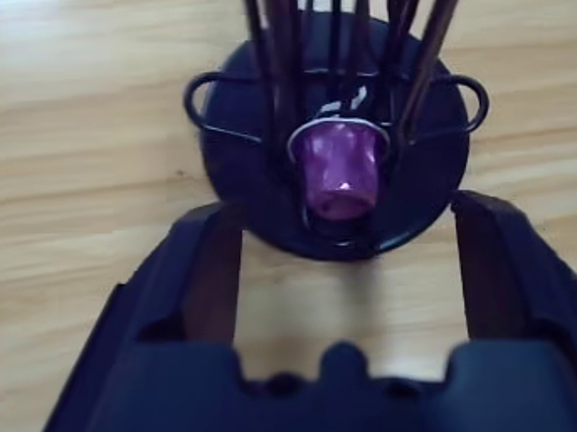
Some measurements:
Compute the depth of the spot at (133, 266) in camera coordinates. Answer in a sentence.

Looking through the camera, the spot at (133, 266) is about 20.2 centimetres away.

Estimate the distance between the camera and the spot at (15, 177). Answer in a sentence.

Judging by eye, the spot at (15, 177) is 21.5 centimetres from the camera.

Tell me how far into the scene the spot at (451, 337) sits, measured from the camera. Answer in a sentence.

The spot at (451, 337) sits 18.8 centimetres from the camera.

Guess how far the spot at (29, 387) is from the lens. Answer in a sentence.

The depth at the spot at (29, 387) is 19.1 centimetres.

